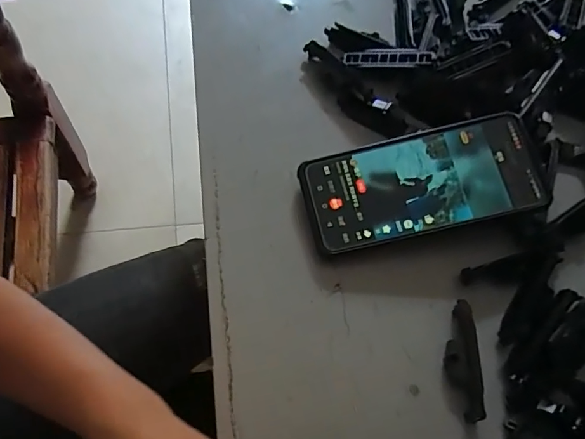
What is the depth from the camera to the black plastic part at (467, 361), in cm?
30.4
